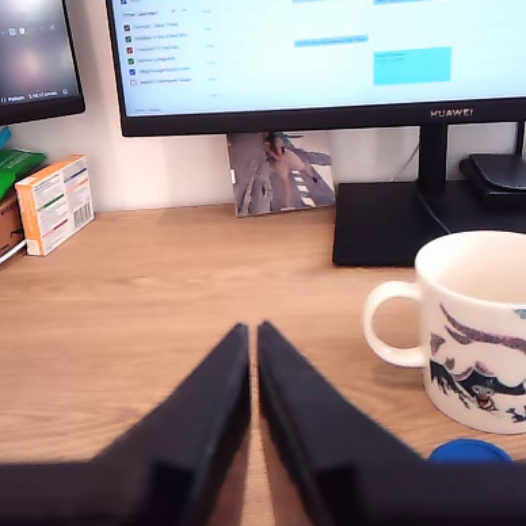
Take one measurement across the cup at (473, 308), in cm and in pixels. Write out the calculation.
Actual size ~ 10.8 cm
Edge pixels: (452, 419), (488, 231)
Size in the image = sqrt((488 - 452)**2 + (419 - 231)**2) = 191 px
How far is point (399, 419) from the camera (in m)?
0.339
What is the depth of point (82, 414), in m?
0.367
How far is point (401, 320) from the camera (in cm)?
42.6
